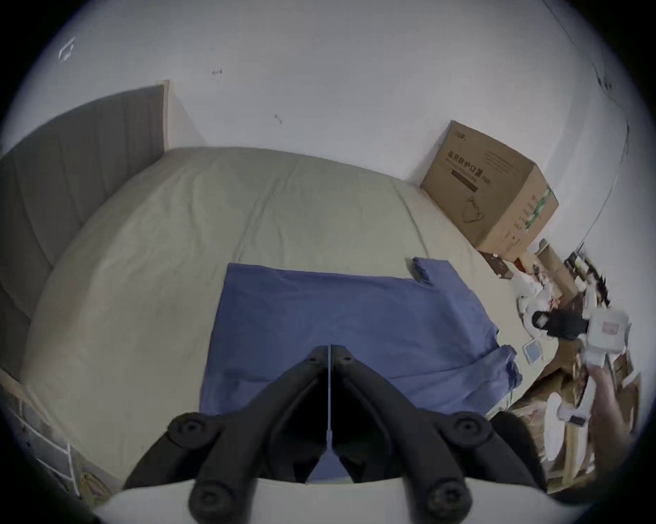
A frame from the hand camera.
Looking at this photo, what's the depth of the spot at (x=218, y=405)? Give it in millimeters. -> The depth is 181 mm.
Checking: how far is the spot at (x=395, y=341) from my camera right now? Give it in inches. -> The spot at (x=395, y=341) sits about 12.6 in away.
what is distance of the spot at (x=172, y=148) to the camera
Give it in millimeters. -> The spot at (x=172, y=148) sits about 707 mm away.
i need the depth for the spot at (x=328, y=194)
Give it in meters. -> Around 0.644 m.
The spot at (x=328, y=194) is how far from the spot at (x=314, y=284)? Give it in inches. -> It's about 15.3 in.
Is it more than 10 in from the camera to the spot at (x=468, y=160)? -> yes
